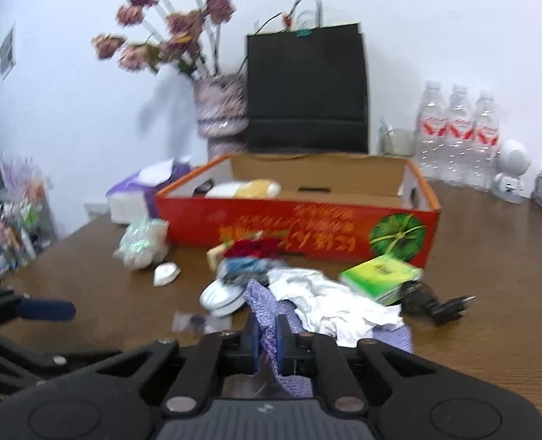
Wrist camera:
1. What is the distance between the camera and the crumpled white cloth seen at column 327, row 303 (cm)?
20.2 cm or so.
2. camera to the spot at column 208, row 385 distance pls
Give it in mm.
Close to 59 mm.
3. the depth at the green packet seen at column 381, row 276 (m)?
Estimated at 0.243 m.
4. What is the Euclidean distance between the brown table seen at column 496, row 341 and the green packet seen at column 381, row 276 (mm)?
About 129 mm, straight-line.
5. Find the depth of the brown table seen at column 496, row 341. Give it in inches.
It's about 6.8 in away.
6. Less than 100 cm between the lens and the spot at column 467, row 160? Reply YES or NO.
YES
